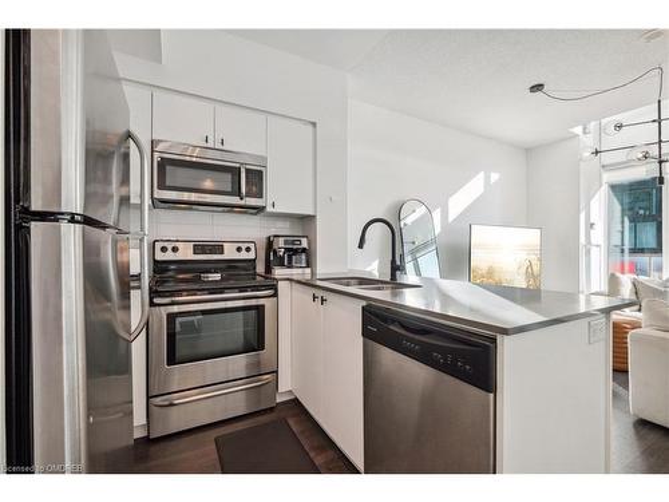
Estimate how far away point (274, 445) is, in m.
0.984
